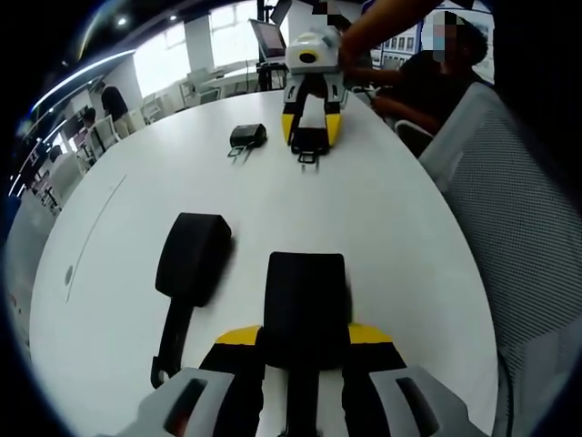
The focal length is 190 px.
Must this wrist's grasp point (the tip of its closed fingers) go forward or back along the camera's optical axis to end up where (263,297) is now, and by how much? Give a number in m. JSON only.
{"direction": "forward", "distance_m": 0.021}

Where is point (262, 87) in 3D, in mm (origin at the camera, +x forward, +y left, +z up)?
(755, 185, 718)

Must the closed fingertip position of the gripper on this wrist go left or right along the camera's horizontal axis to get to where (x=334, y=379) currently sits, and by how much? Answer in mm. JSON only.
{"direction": "right", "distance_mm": 20}

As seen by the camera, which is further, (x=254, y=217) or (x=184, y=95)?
(x=184, y=95)

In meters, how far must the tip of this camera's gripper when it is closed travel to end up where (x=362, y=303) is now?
0.046

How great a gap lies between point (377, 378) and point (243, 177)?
0.755ft

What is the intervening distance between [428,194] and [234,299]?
241 millimetres

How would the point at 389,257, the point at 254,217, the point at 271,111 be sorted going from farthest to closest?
the point at 271,111 → the point at 254,217 → the point at 389,257

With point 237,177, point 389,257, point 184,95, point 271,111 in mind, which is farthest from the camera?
point 184,95

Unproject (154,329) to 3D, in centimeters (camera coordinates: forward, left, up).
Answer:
(11.5, 12.6, -8.5)

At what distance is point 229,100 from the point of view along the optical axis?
499 mm

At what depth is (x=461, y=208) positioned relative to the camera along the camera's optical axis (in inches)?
7.51

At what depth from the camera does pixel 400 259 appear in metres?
0.150

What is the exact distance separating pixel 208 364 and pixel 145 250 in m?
0.171

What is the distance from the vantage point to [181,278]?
120mm

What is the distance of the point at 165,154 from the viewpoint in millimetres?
293

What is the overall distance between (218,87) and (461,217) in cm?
236.1

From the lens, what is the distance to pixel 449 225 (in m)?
0.169

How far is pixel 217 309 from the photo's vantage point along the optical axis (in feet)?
0.426

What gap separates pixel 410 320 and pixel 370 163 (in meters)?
0.195

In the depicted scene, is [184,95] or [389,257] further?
[184,95]

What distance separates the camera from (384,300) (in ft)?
0.426

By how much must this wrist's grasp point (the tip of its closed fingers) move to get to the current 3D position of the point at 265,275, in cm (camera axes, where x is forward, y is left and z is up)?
(3.1, 3.0, 2.4)

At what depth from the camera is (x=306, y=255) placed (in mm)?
115

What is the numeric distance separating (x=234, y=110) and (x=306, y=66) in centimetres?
27.8

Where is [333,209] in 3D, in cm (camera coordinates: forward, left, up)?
(18.5, -3.3, 2.1)

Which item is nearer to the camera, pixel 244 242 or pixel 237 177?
pixel 244 242
